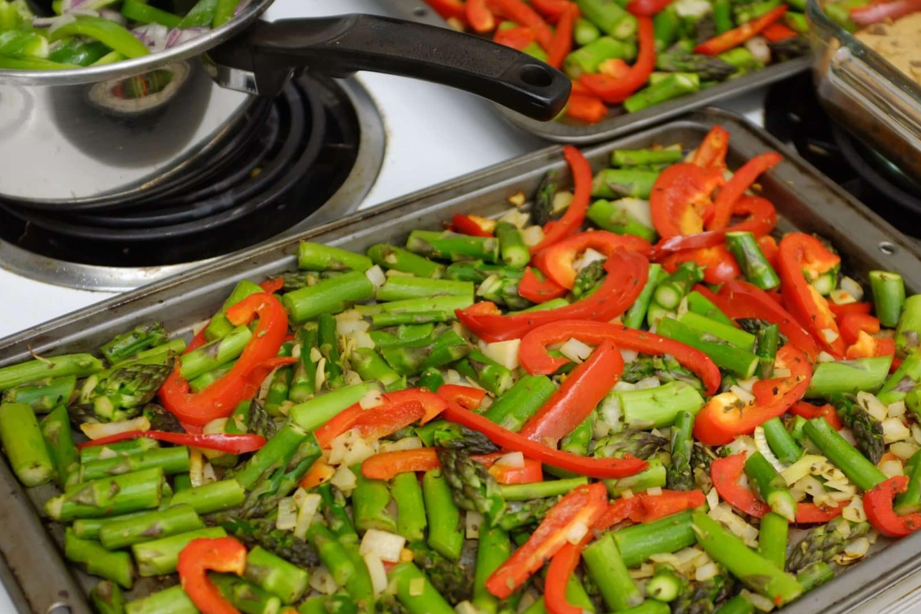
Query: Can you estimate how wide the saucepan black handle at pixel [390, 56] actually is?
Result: ~2.3 centimetres.
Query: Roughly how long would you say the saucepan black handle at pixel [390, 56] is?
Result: ~14.7 centimetres.
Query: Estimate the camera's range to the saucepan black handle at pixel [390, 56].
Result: ~65.0 centimetres.
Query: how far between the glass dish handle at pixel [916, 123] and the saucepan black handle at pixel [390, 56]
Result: ~24.1 centimetres.
